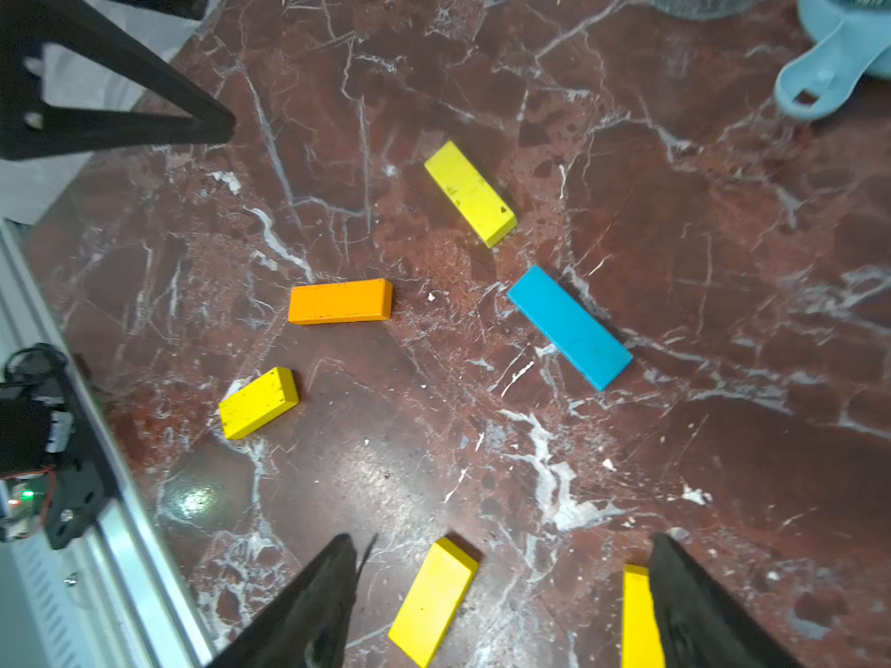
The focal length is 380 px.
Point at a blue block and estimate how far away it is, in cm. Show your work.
Position in the image: (591, 349)
Edges: (520, 278), (617, 375)
Apparent span = √((617 - 520)² + (375 - 278)²) = 137 px
Real span ≈ 8.9 cm
Distance from the camera = focal length × real span / apparent span = 380 × 8.9 / 137 = 24.7 cm
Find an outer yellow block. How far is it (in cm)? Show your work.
Position in the image: (264, 397)
Edges: (223, 425), (293, 381)
Apparent span = √((293 - 223)² + (425 - 381)²) = 83 px
Real span ≈ 6.5 cm
Distance from the camera = focal length × real span / apparent span = 380 × 6.5 / 83 = 29.8 cm
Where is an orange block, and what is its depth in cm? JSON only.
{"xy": [357, 300], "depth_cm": 29.8}
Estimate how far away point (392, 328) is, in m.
0.30
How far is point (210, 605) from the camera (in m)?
0.29
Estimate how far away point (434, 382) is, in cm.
28.1
